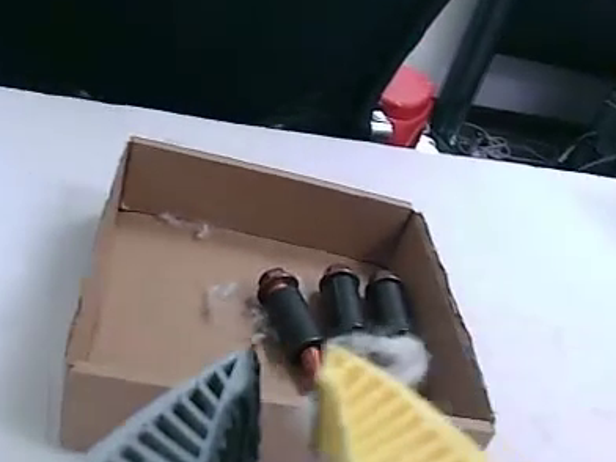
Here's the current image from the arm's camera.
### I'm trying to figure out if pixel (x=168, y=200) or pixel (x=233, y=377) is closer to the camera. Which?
Pixel (x=233, y=377) is closer.

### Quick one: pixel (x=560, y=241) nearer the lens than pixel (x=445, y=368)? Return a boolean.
False

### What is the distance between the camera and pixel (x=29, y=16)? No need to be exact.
I'd say 62 centimetres.

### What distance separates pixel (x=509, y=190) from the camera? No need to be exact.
I'd say 56 centimetres.

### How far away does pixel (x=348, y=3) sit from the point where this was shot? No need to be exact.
Maybe 65 centimetres.

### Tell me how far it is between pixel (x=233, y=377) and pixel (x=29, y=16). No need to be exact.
~60 centimetres

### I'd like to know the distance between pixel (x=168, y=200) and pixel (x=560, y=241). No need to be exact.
29 centimetres or so.

